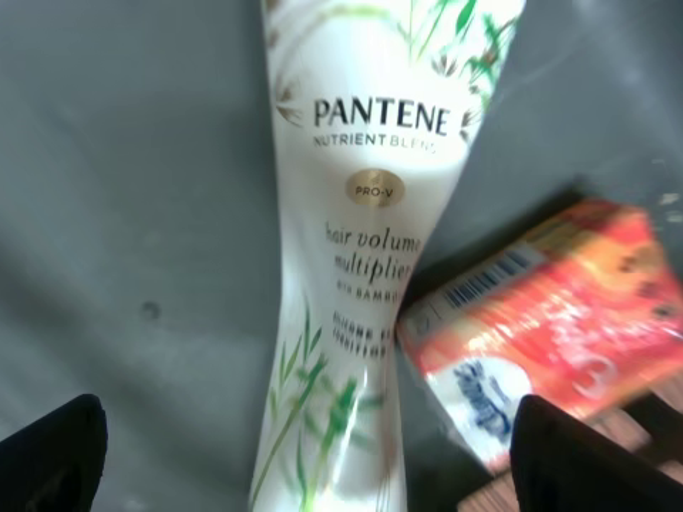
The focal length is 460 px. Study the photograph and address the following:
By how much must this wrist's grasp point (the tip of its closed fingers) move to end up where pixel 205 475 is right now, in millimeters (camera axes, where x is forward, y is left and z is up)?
(78, 43, -51)

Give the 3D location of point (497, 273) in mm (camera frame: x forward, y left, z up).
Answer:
(150, -49, -6)

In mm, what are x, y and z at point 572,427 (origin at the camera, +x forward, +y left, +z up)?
(84, -40, -30)

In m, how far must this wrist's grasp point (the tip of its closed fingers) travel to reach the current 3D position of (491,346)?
0.071

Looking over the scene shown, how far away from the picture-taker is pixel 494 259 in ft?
0.518

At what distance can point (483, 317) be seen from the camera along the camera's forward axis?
0.141 metres

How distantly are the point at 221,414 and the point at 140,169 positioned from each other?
0.092m

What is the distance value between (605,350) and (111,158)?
0.160 meters

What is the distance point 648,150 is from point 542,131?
0.035m

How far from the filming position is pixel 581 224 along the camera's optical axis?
0.147 m

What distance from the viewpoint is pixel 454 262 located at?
16.3 centimetres

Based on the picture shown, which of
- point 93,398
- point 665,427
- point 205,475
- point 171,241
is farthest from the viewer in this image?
point 665,427

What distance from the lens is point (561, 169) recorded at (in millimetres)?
155

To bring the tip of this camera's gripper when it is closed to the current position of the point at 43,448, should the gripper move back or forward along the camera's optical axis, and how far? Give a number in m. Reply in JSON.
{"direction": "back", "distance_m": 0.024}

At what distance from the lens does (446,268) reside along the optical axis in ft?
0.538

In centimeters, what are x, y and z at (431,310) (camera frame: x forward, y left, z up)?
(15.2, -2.9, -1.8)

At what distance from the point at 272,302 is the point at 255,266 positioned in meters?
0.014

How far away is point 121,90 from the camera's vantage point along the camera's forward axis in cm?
13.3

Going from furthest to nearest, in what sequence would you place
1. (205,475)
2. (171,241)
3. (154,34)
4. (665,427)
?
(665,427) → (205,475) → (171,241) → (154,34)

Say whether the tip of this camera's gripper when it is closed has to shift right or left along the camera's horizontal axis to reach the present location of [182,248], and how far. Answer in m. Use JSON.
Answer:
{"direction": "left", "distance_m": 0.043}

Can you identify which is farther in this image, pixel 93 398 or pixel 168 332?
pixel 168 332

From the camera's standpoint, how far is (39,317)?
15.3cm

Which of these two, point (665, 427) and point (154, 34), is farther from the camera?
point (665, 427)

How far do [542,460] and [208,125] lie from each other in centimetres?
12.0

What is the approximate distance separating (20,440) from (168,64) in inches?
4.18

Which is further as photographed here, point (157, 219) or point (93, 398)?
point (157, 219)

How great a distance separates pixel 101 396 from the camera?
0.163m
